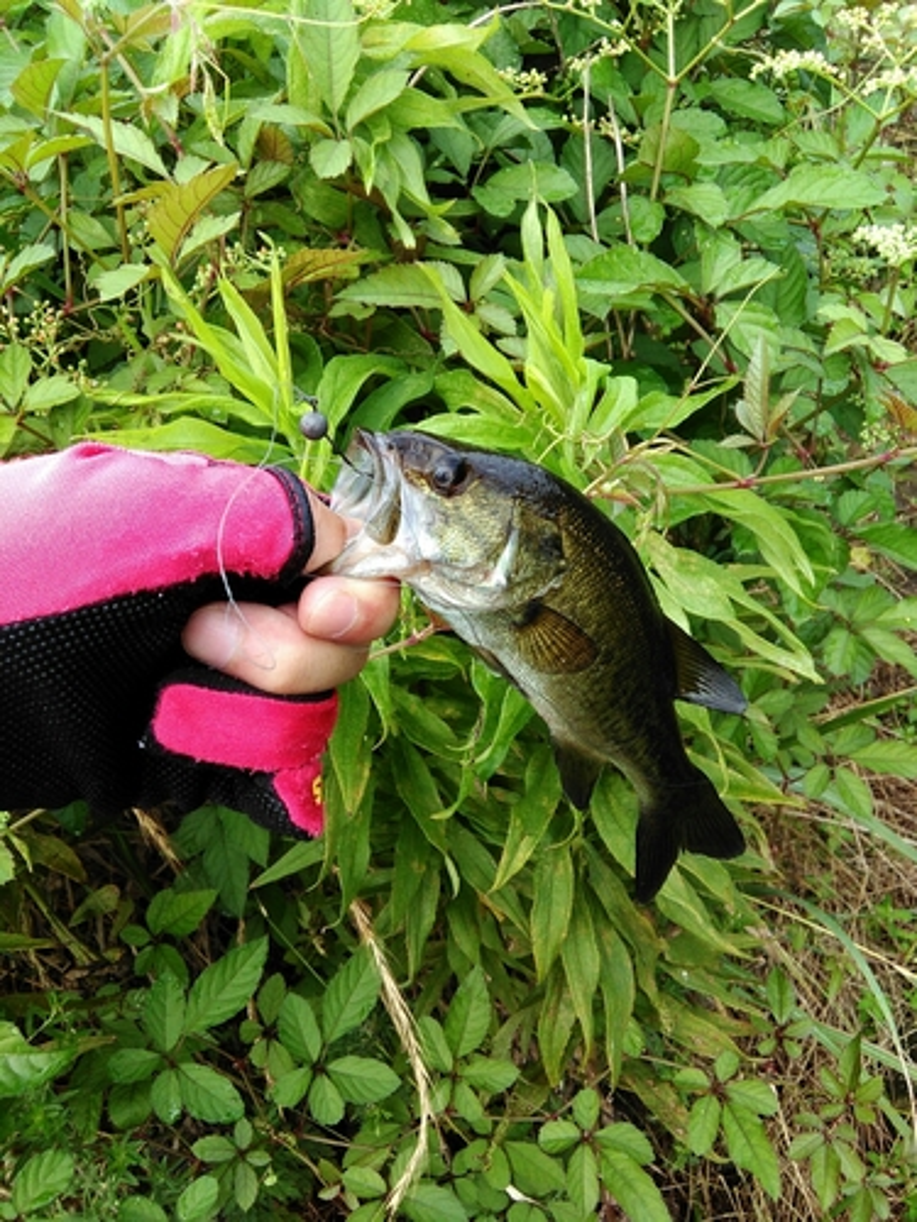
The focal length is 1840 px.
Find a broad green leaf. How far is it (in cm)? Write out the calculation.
Pixel: (822, 189)
Opposite edges: (759, 196), (883, 186)
Size in the image = sqrt((883 - 759)**2 + (196 - 186)**2) = 124 px
Physical size ~ 4.7 cm
Distance from the camera = focal length * physical size / size in the image = 1840 * 4.7 / 124 = 69.7 cm
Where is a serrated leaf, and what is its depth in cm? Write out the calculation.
Pixel: (121, 140)
Opposite edges: (69, 113), (167, 169)
Size in the image = sqrt((167 - 69)**2 + (169 - 113)**2) = 113 px
Physical size ~ 3.9 cm
Distance from the camera = focal length * physical size / size in the image = 1840 * 3.9 / 113 = 63.5 cm
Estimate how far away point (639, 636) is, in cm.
51.9
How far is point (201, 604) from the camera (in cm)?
49.0
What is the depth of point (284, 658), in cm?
47.9
